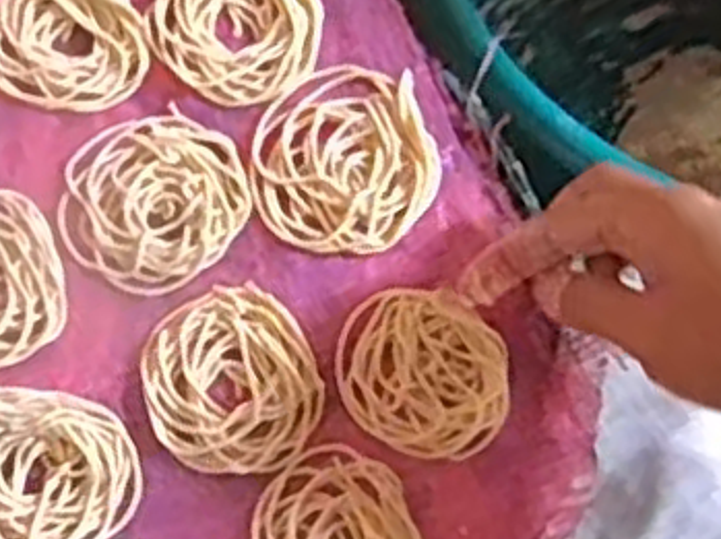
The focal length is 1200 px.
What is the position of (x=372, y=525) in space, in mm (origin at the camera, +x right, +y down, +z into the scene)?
(5, 91, 425)

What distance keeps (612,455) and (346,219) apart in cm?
16.7

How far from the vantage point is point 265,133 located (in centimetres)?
48.9

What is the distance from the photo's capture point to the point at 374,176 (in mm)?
480

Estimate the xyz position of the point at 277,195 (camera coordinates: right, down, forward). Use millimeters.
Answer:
(-33, -29, 478)

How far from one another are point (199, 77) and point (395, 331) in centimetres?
13.4

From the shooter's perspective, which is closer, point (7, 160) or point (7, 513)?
point (7, 513)

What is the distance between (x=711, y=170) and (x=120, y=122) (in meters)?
0.403

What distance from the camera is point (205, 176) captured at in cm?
47.7

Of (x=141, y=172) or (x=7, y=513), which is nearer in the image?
(x=7, y=513)

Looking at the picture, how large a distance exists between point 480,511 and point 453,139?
5.98 inches

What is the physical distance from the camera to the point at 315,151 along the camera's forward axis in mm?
484

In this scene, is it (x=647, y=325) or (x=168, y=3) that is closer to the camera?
(x=647, y=325)

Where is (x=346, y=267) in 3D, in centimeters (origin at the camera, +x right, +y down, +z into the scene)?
(-0.6, -0.1, 47.3)

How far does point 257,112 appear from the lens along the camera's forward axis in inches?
19.46

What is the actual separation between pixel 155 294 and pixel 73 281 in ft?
0.106

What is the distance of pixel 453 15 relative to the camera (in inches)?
25.53

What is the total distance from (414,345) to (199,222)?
9.7 centimetres

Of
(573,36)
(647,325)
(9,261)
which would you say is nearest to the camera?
(647,325)

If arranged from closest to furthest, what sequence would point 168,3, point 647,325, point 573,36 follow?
point 647,325 → point 168,3 → point 573,36

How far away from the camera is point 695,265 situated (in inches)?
15.42

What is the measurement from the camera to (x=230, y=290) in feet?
1.503

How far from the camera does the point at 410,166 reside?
48.4 cm
